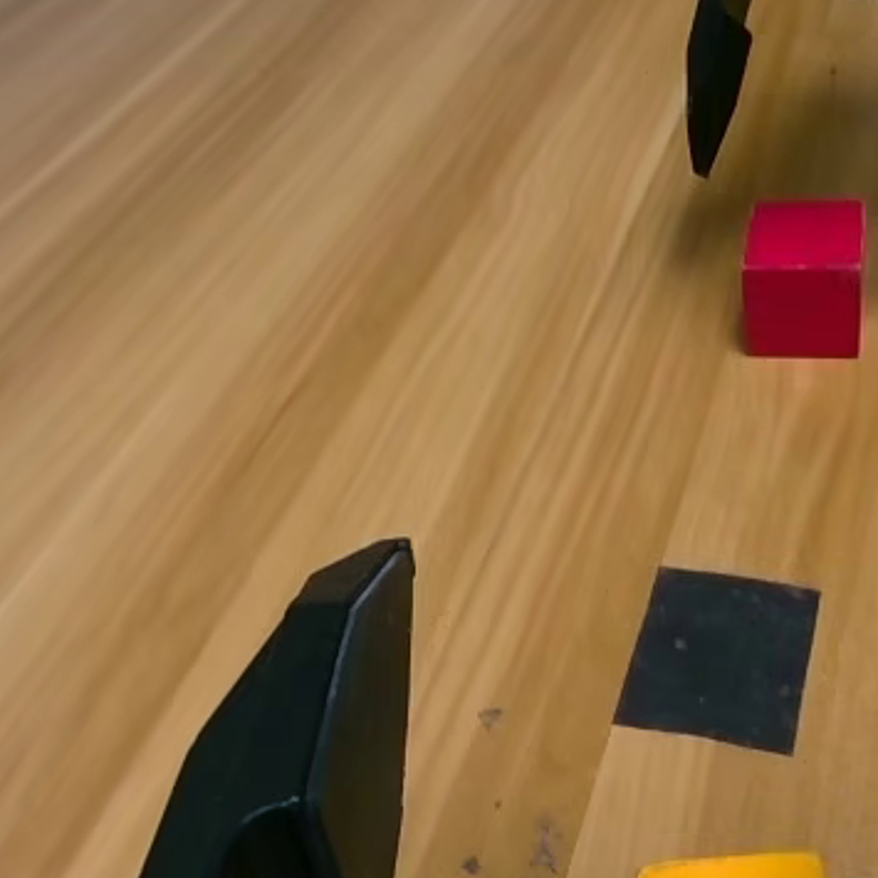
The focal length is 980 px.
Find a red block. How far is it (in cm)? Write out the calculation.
Pixel: (802, 243)
Edge pixels: (803, 201), (803, 357)
Apparent size = 357 − 201 = 156 px
True size ≈ 5.5 cm
Distance = focal length × true size ÷ apparent size = 980 × 5.5 ÷ 156 = 34.6 cm
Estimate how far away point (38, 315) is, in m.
0.461
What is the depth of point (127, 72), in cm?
62.9
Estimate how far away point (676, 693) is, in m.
0.273
